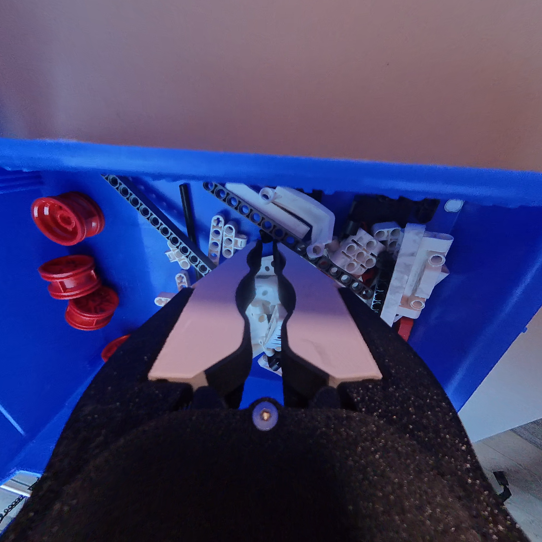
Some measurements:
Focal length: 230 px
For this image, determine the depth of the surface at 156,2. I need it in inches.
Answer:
Approximately 4.1 in
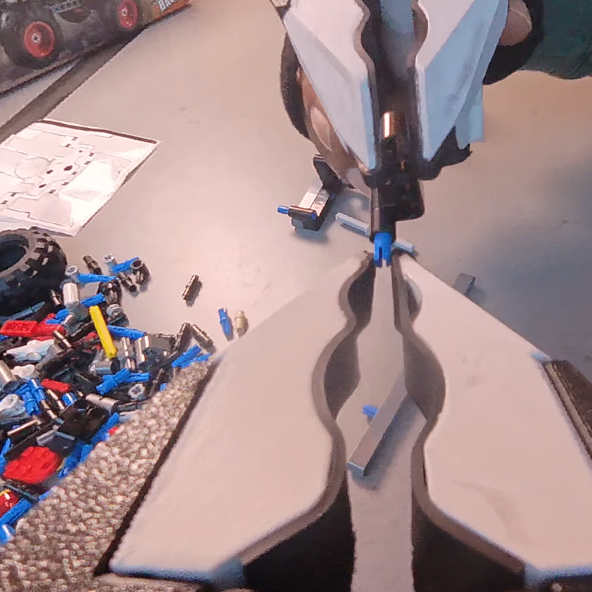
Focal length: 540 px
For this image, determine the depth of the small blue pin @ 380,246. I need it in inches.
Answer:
Approximately 5.5 in
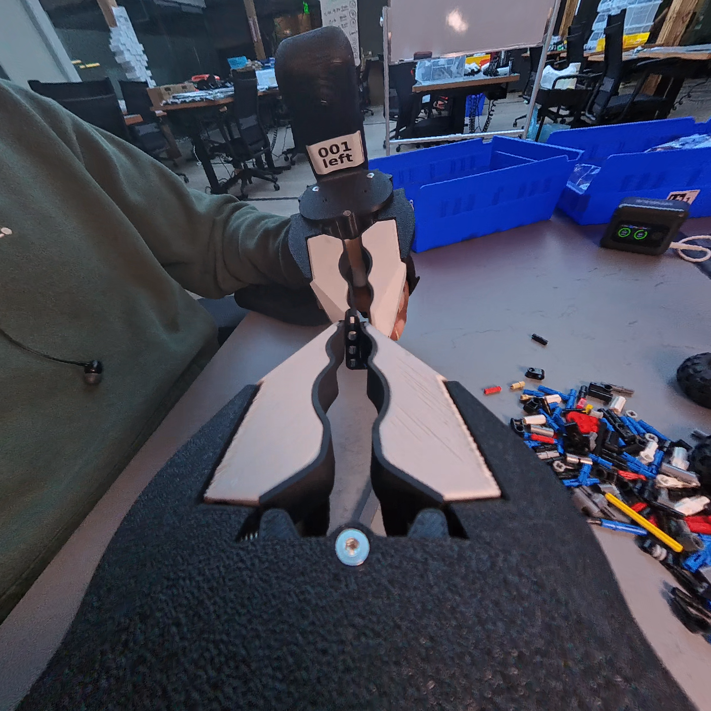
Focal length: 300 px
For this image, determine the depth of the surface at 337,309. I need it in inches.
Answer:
Approximately 7.2 in
